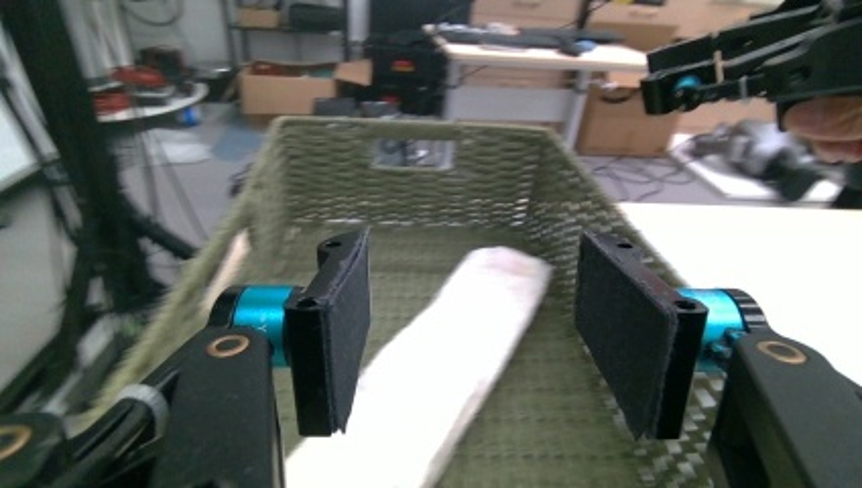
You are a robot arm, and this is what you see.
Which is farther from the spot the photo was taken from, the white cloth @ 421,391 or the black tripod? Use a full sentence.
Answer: Of the white cloth @ 421,391 and the black tripod, the camera is farther from the black tripod.
